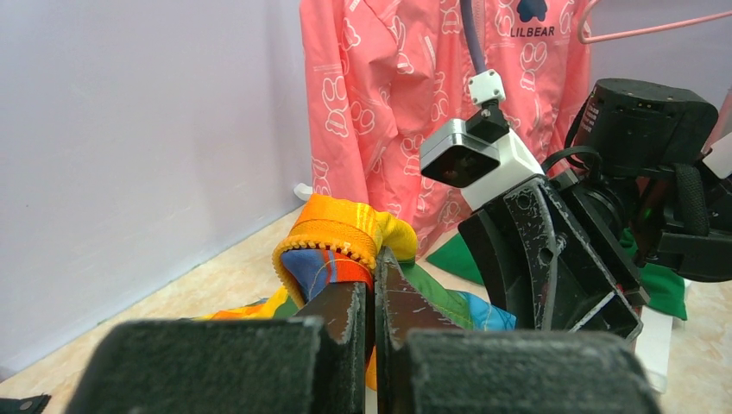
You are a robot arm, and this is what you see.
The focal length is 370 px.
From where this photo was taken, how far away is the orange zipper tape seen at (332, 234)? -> 107mm.
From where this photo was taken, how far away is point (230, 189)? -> 699mm.
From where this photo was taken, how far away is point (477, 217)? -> 245mm.
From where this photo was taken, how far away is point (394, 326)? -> 72mm.
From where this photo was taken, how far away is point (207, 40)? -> 599mm.
